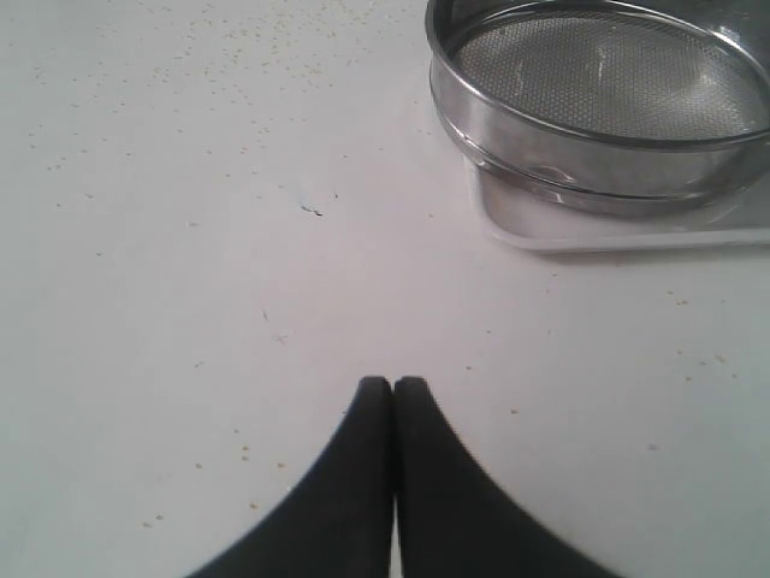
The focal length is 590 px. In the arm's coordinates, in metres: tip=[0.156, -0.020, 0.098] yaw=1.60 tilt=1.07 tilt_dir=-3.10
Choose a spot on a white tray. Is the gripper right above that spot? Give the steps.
White tray: at (525, 222)
Where the gripper would land: (392, 567)
Error right in the image ~ 0.070 m
Error up in the image ~ 0.162 m
Image right, in the arm's axes = (cos(yaw), sin(yaw)) = (cos(1.60), sin(1.60)) = (-0.029, 1.000)
Image up, in the arm's axes = (-sin(yaw), cos(yaw)) = (-1.000, -0.029)
Move = error right * image right + error up * image up = 0.070 * (-0.029, 1.000) + 0.162 * (-1.000, -0.029) = (-0.164, 0.065) m
Target = tip + move = (0.156, -0.020) + (-0.164, 0.065) = (-0.008, 0.045) m
Length of the move = sqrt((-0.164)**2 + 0.065**2) = 0.176 m
Lined up (within 0.02 m)? 0.176 >= 0.02, so no
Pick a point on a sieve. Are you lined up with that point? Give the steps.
Sieve: at (629, 108)
Where the gripper would land: (392, 567)
Error right in the image ~ 0.137 m
Error up in the image ~ 0.233 m
Image right, in the arm's axes = (cos(yaw), sin(yaw)) = (cos(1.60), sin(1.60)) = (-0.029, 1.000)
Image up, in the arm's axes = (-sin(yaw), cos(yaw)) = (-1.000, -0.029)
Move = error right * image right + error up * image up = 0.137 * (-0.029, 1.000) + 0.233 * (-1.000, -0.029) = (-0.237, 0.130) m
Target = tip + move = (0.156, -0.020) + (-0.237, 0.130) = (-0.081, 0.110) m
Length of the move = sqrt((-0.237)**2 + 0.130**2) = 0.270 m
Lined up (within 0.02 m)? 0.270 >= 0.02, so no
